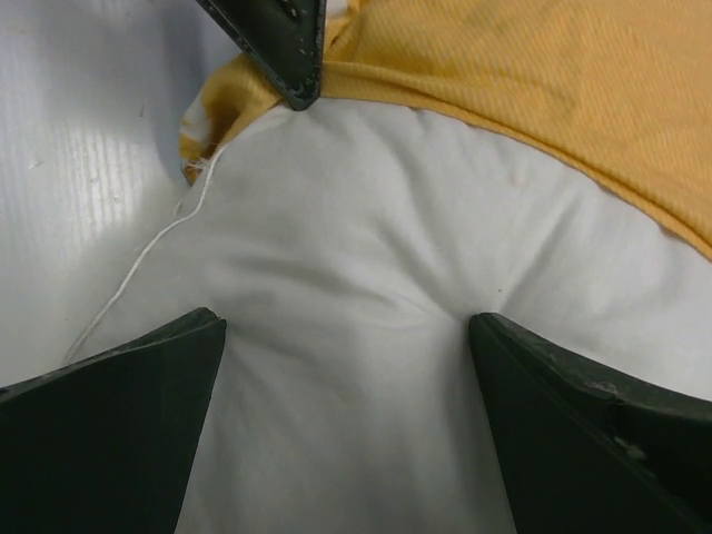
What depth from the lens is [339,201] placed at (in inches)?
5.78

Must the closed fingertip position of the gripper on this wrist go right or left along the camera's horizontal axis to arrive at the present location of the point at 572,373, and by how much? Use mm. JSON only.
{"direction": "right", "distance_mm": 48}

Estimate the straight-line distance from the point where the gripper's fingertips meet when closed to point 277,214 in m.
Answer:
0.044

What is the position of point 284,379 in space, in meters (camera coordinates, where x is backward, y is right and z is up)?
(-0.141, -0.022, -0.036)

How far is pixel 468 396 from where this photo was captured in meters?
0.140

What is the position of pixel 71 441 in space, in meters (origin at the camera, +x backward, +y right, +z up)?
(-0.070, -0.046, -0.028)

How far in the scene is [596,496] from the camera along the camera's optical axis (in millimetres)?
76

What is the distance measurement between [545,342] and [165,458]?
99 millimetres

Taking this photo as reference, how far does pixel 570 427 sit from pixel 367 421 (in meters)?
0.066

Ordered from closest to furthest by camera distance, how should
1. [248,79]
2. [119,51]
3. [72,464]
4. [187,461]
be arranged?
[72,464] → [187,461] → [248,79] → [119,51]

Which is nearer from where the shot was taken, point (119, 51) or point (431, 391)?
point (431, 391)

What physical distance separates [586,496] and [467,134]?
0.115m

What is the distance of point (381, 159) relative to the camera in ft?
0.495

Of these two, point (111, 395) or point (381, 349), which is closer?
point (111, 395)

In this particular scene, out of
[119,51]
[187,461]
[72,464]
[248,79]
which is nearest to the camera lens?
[72,464]

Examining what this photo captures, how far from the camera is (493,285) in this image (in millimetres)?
144

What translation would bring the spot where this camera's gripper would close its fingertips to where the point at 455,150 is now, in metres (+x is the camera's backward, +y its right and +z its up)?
(-0.001, 0.038, 0.059)

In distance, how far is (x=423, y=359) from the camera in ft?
0.461

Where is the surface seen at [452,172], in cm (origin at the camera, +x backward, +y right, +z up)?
(-14.8, 3.4, 3.2)

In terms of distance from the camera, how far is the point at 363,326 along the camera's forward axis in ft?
0.455

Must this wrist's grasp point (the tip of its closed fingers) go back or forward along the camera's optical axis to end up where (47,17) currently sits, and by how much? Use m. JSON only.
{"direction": "forward", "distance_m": 0.063}

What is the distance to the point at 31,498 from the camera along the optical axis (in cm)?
6.4

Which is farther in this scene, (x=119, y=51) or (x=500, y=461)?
(x=119, y=51)

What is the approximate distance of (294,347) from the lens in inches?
5.57

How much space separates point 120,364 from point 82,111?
0.199 meters

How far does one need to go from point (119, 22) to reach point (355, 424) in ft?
0.771

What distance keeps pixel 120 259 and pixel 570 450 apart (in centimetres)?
25.0
